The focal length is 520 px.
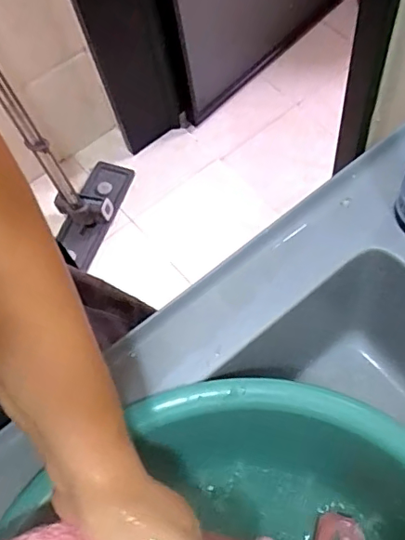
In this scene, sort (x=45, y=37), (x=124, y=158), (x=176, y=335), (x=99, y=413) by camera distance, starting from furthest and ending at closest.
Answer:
(x=124, y=158), (x=45, y=37), (x=176, y=335), (x=99, y=413)

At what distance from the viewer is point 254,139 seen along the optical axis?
1.439 metres

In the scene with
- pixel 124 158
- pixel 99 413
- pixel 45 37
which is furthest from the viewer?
pixel 124 158

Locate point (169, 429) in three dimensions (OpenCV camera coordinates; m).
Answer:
(-0.023, 0.113, 0.360)

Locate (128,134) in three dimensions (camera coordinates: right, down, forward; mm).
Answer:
(-206, -383, 1568)

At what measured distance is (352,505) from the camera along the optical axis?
0.387 m

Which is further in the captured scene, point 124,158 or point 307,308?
point 124,158

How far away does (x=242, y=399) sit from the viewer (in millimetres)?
355

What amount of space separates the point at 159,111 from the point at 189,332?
1213 mm

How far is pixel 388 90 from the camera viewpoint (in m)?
0.587

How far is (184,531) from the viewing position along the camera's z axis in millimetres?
259

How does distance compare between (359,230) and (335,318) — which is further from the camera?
(335,318)

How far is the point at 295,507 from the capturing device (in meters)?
0.396

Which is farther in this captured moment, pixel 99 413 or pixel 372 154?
pixel 372 154

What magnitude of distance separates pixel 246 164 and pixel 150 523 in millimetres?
1240

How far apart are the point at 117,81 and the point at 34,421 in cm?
132.4

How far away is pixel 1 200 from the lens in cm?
28.0

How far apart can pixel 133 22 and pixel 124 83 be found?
6.96 inches

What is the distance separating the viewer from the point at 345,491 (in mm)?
384

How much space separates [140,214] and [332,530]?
4.159ft

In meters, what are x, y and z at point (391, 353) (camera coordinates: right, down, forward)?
(0.173, 0.077, 0.456)

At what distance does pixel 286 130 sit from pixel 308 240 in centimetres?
109.8

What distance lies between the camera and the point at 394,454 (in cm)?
32.3
